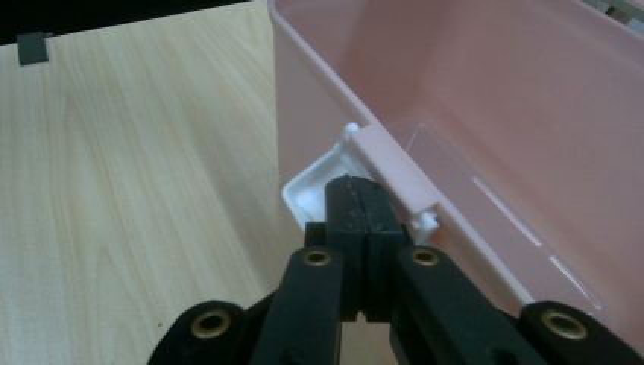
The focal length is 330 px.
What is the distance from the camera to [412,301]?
0.06m

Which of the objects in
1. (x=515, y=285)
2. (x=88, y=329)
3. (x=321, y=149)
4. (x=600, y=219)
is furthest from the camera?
(x=600, y=219)

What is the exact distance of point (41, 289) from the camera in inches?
7.29

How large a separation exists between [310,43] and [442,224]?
130 millimetres

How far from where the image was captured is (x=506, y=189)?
247 mm

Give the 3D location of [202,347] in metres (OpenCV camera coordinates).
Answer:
(-0.019, 0.026, 0.052)

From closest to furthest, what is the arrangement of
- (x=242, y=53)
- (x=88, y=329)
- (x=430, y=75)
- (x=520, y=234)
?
(x=88, y=329) → (x=520, y=234) → (x=430, y=75) → (x=242, y=53)

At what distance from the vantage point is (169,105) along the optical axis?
0.897ft

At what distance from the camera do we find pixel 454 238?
0.292 ft

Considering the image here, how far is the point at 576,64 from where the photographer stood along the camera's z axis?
0.597 feet

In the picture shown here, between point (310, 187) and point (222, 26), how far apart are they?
0.31 m

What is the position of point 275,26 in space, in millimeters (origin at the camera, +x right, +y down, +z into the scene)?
(-19, -66, 139)

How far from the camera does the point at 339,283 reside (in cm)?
6.2

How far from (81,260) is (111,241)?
19 millimetres

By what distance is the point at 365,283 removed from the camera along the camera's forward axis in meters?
0.08

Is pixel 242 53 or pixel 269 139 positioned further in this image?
pixel 242 53

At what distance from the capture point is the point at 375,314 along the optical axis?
0.08 m

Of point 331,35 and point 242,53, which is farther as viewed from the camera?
point 242,53

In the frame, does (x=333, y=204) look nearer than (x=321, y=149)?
Yes

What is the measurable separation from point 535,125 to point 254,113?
0.21 metres

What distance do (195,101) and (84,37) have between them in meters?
0.14

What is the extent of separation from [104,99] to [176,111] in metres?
0.06

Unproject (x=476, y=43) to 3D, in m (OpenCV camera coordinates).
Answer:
(0.107, -0.096, 0.227)
